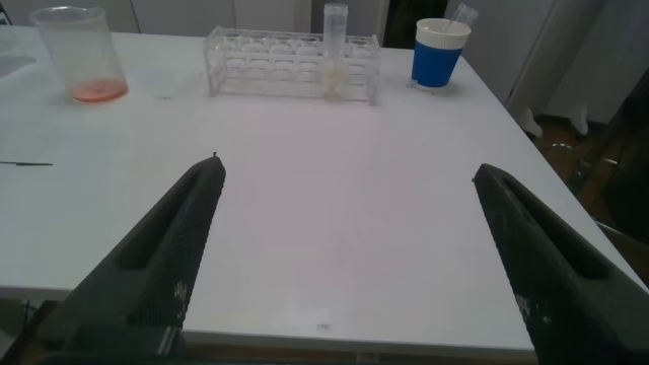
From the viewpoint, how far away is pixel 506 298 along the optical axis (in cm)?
25.0

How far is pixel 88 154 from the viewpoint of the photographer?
36.2cm

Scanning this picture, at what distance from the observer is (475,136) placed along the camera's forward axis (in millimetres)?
425

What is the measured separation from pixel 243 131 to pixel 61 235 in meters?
0.21

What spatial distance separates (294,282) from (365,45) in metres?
0.39

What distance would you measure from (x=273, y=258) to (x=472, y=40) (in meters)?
1.55

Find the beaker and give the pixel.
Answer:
(82, 56)

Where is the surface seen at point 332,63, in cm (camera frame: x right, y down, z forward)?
(1.3, -16.8, 45.1)

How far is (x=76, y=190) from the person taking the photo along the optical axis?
320 millimetres

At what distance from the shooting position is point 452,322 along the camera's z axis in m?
0.23

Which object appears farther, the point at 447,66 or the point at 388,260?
the point at 447,66

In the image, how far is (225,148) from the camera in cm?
38.0

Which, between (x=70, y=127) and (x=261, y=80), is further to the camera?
(x=261, y=80)

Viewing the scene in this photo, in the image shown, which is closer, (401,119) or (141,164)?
(141,164)

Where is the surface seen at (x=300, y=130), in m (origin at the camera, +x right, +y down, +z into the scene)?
(-0.028, -0.071, 0.417)

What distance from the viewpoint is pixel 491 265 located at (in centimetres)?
27.3

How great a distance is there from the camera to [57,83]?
1.595ft

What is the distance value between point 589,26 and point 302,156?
188.9 cm
